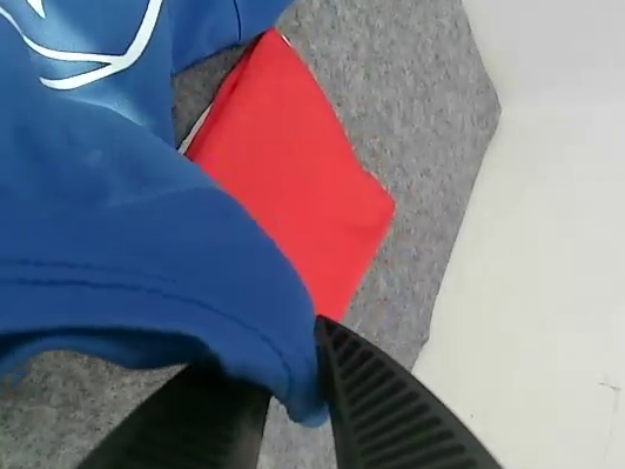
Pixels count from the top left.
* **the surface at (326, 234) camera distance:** 0.311 meters
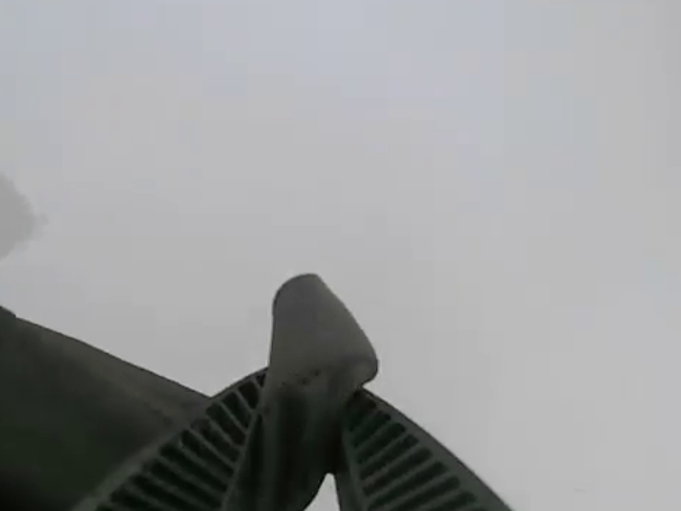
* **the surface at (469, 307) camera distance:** 0.482 meters
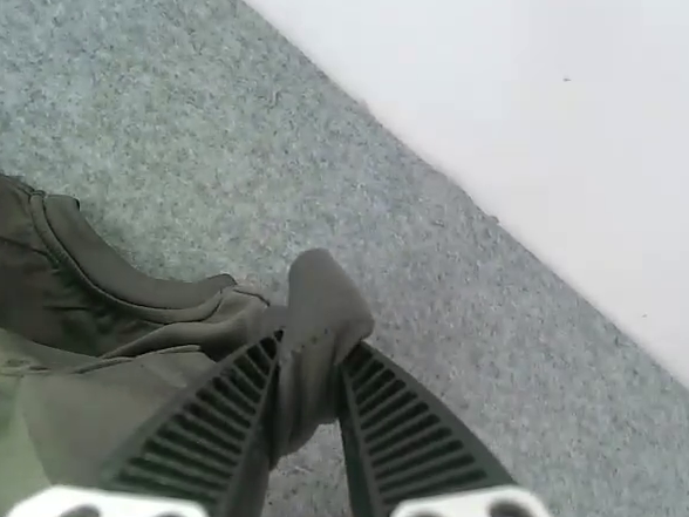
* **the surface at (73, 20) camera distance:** 0.322 meters
